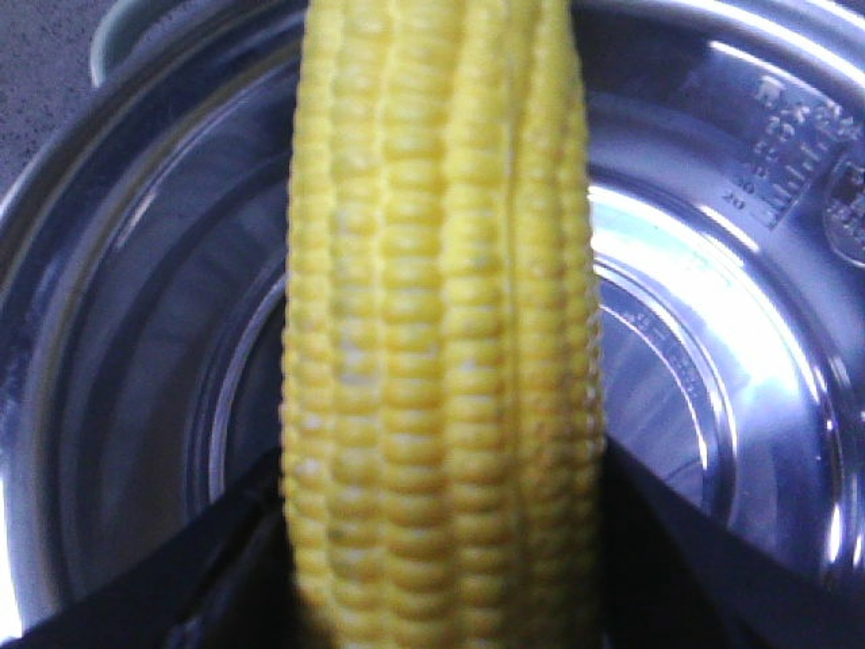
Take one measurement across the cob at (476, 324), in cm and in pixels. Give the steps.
Physical size ≈ 4.1 cm
Opposite edges: (285, 324), (596, 324)
Size in pixels = 596 - 285 = 311 px
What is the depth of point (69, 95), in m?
0.335
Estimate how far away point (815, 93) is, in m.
0.164
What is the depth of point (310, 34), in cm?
8.9
